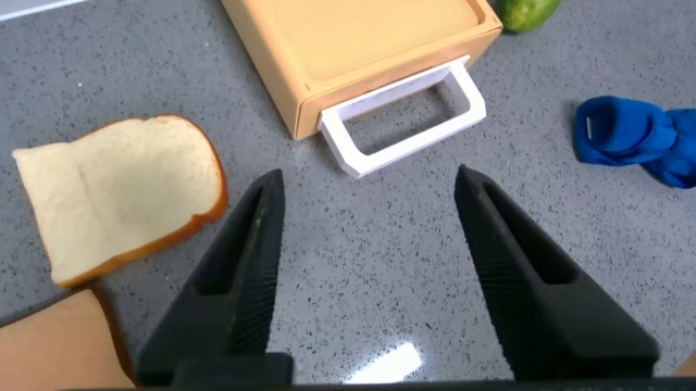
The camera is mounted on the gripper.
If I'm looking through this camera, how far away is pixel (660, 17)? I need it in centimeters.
45.7 centimeters.
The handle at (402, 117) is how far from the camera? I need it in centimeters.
34.4 centimeters.
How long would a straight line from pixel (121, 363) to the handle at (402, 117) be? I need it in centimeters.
30.1 centimeters.
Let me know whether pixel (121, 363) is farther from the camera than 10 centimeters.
Yes.
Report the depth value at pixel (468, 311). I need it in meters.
0.305 meters.
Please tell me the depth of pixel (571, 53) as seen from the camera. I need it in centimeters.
41.1 centimeters.
